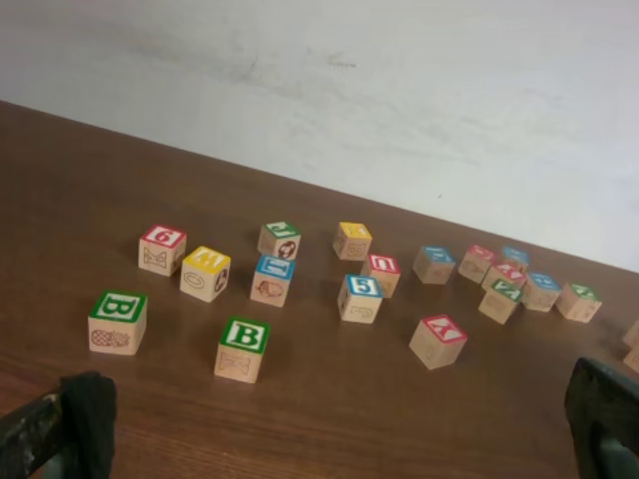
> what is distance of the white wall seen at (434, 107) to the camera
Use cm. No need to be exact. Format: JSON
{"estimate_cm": 56}
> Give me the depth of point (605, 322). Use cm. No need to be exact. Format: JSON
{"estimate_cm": 50}
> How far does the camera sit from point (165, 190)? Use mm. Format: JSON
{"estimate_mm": 511}
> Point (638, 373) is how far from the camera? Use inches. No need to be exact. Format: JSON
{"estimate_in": 17}
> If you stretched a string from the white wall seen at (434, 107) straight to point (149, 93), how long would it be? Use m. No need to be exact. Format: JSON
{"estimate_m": 0.38}
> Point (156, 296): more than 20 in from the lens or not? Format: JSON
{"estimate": false}
